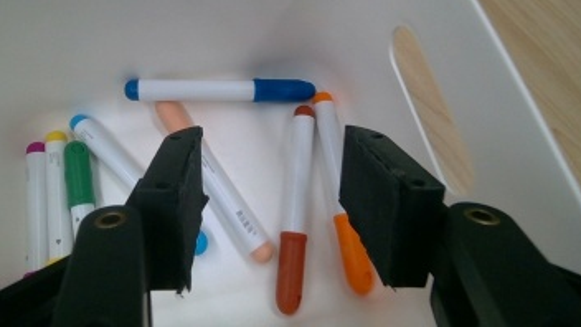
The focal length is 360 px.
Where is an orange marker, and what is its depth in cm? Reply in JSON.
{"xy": [352, 256], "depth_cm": 22.1}
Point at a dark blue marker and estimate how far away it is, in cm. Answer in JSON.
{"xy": [218, 88], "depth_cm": 26.0}
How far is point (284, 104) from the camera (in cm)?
26.7
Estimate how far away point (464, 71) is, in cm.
13.5
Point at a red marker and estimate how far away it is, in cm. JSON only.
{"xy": [294, 203], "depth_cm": 23.8}
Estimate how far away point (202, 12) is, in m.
0.21
